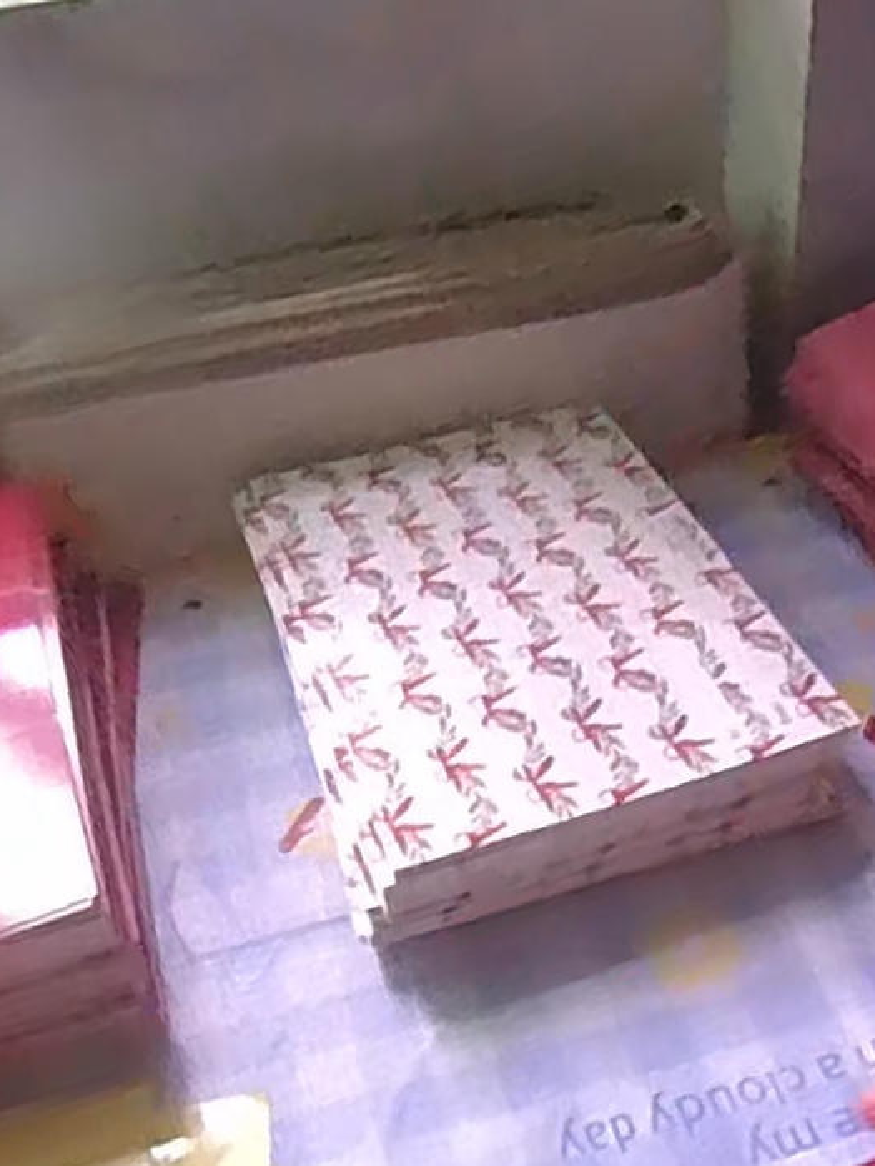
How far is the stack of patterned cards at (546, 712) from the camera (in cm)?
54.5
